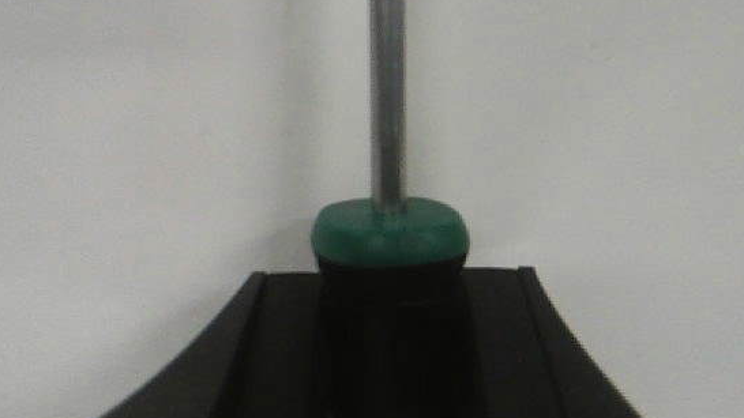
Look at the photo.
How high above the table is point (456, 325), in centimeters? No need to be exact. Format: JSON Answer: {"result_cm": 4}
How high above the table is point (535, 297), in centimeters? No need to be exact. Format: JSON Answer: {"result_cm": 4}
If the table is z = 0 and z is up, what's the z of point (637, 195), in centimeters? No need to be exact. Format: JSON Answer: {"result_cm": 0}
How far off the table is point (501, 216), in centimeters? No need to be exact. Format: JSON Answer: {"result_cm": 0}
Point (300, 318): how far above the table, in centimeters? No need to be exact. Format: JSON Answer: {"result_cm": 4}
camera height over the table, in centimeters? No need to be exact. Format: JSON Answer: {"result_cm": 13}
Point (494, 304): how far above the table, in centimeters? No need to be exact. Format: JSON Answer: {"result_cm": 4}
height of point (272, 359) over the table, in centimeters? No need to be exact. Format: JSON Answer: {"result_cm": 5}
